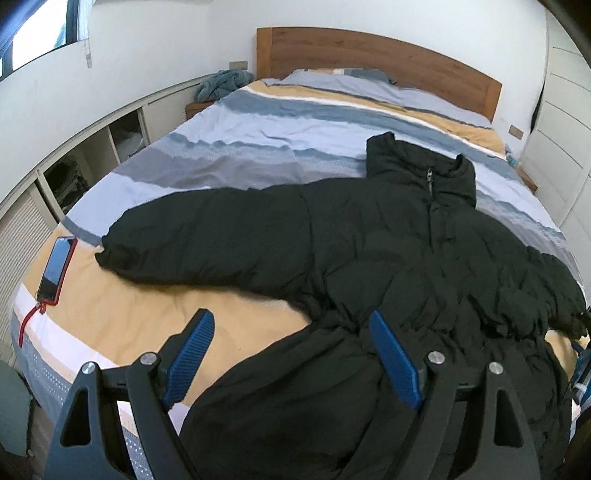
In the real scene, the point at (178, 345) and the point at (353, 347) are separated by 18 cm, point to point.
Taking depth into account, the point at (202, 68) and the point at (286, 143) are 151 cm apart.
Going straight from the point at (177, 95) to the point at (379, 168) covers 161 cm.
Relative to the camera, the point at (202, 68) sits at a depth of 138 cm.
